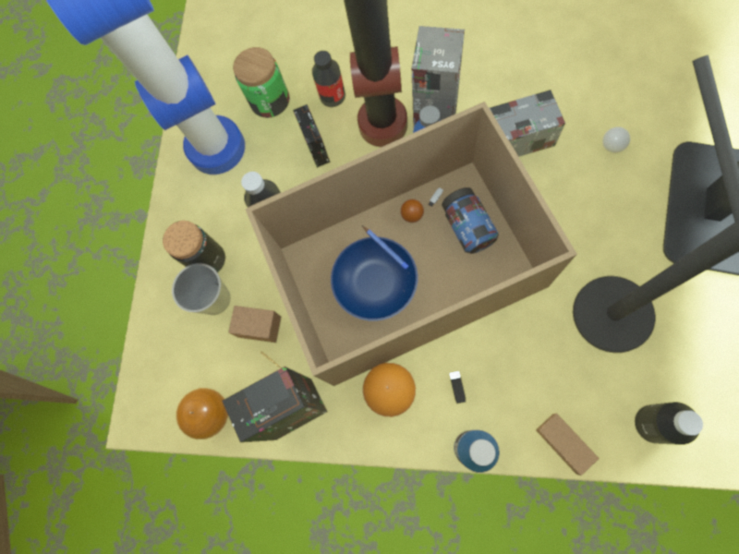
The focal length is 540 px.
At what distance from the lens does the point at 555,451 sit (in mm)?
791

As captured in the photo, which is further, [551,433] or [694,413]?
[551,433]

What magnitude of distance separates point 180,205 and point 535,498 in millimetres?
1149

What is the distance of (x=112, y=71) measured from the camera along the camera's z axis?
6.369 ft

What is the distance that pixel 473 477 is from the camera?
1.451 metres

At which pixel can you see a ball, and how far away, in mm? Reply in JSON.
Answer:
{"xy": [412, 210], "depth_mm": 883}

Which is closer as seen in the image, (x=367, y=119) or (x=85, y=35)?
(x=85, y=35)

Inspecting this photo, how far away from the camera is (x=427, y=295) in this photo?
88.1cm

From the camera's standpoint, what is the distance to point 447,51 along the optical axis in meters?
0.773

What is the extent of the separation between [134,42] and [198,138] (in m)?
0.253

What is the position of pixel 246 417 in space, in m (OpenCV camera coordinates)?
(-0.157, 0.179, 0.683)

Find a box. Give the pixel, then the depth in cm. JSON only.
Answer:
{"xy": [273, 406], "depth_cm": 68.4}

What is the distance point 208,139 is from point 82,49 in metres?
1.458

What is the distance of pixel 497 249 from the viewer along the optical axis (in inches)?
35.06

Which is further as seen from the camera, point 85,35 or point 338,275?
point 338,275

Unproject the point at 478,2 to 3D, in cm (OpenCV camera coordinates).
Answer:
(20.8, -52.7, 103.2)

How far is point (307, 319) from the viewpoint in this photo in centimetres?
84.1

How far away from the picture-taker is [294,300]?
78.7cm

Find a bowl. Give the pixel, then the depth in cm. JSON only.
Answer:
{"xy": [373, 280], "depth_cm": 89.3}

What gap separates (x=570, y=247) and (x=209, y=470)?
4.049ft
